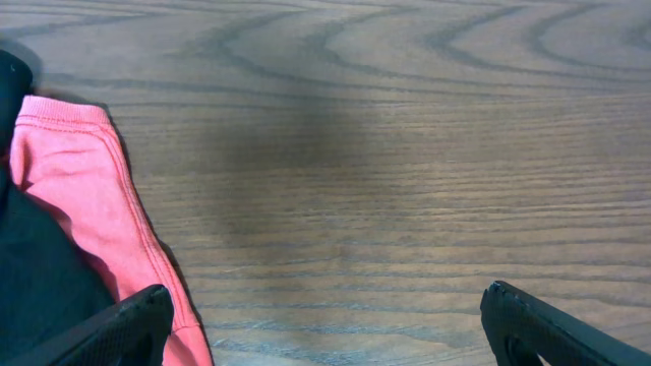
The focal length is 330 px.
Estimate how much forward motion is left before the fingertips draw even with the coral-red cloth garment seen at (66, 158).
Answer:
Approx. 14.3 cm.
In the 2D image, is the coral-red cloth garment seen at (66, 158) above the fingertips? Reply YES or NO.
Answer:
YES.
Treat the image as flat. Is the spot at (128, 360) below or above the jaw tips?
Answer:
In the image, the spot at (128, 360) is below the jaw tips.
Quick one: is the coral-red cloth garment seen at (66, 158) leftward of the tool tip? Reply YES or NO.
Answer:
YES
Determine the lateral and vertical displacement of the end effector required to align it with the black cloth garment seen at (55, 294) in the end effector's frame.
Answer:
Move the gripper 16.6 cm left and 7.6 cm down.
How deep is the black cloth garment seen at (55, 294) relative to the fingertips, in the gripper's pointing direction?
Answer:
Looks like 7.8 cm.
